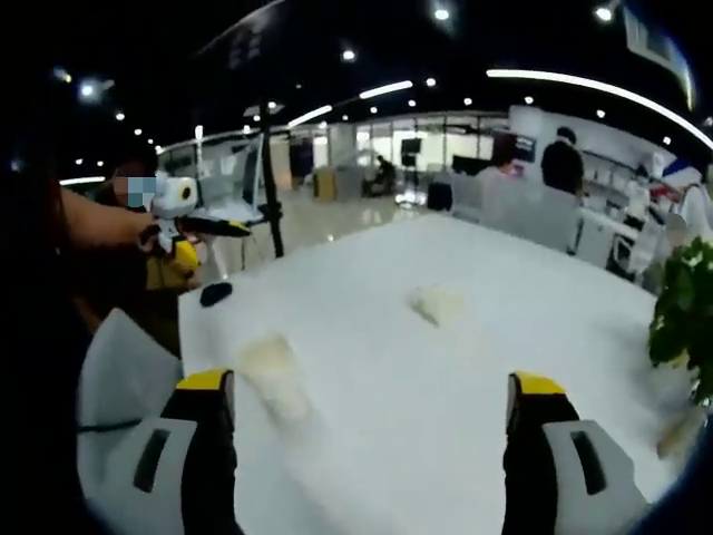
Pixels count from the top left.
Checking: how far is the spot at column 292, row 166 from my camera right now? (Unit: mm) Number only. 5561
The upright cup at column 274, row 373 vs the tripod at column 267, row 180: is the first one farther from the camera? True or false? false
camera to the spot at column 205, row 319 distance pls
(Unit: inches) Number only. 17.3
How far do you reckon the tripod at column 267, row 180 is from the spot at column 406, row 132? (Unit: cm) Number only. 554.2
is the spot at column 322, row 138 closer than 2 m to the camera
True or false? false
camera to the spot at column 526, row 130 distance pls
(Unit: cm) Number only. 335.9
